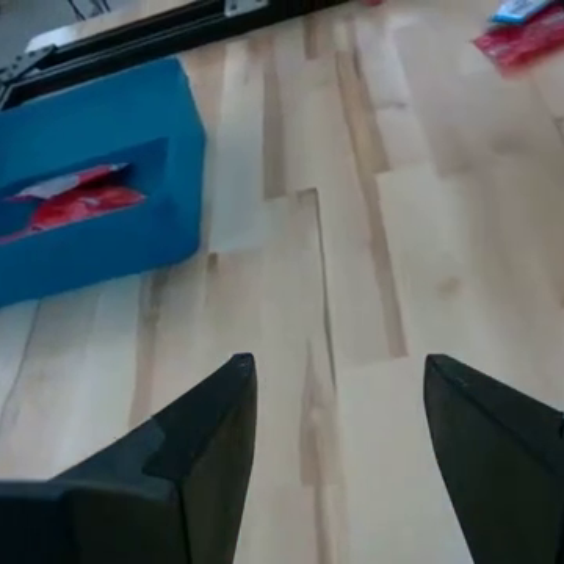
Input: State whether the red packet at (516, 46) lies to the right or left of the blue bin at (119, 119) as seen in the image.
Output: Right
Input: Gripper should back off from the red packet. Down or up in the image?
Output: Down
